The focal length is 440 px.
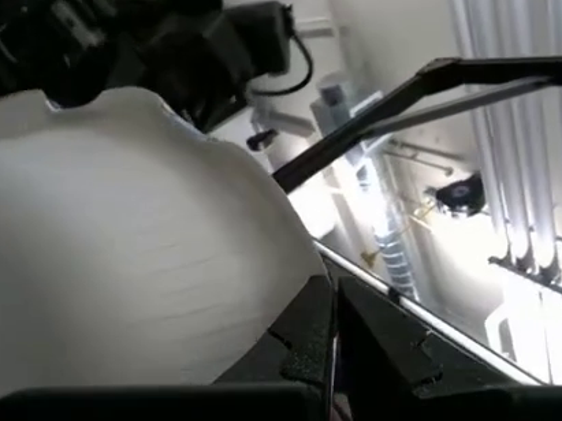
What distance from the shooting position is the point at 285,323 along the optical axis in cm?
7.8

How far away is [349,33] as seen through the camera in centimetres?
304.2

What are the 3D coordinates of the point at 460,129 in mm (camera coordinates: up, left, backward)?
(491, -1083, -2652)

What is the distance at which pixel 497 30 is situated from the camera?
164.7 cm

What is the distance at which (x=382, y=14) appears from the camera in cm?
269.9

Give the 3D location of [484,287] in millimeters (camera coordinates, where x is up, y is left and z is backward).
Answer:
(-554, -1460, -3108)

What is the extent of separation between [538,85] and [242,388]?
72.6 cm

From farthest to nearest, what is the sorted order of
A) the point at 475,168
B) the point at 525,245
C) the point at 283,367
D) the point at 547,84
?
the point at 475,168
the point at 525,245
the point at 547,84
the point at 283,367

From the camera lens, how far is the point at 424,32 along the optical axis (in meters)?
2.490

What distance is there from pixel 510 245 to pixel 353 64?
1714 mm

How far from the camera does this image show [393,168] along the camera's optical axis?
11.530ft

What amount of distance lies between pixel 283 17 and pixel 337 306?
336 millimetres

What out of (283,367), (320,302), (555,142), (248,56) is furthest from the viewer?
(555,142)

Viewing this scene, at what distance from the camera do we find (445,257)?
340.0cm

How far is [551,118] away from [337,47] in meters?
1.886

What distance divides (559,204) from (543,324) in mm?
818

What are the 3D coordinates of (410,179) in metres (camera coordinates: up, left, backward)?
(0.233, -0.993, -3.363)

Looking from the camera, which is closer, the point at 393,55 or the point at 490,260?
the point at 490,260

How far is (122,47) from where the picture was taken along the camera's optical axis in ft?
1.075

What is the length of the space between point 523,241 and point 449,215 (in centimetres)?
101.2

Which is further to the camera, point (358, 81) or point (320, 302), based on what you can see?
point (358, 81)

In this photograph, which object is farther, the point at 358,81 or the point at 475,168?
the point at 358,81

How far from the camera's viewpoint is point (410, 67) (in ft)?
8.947
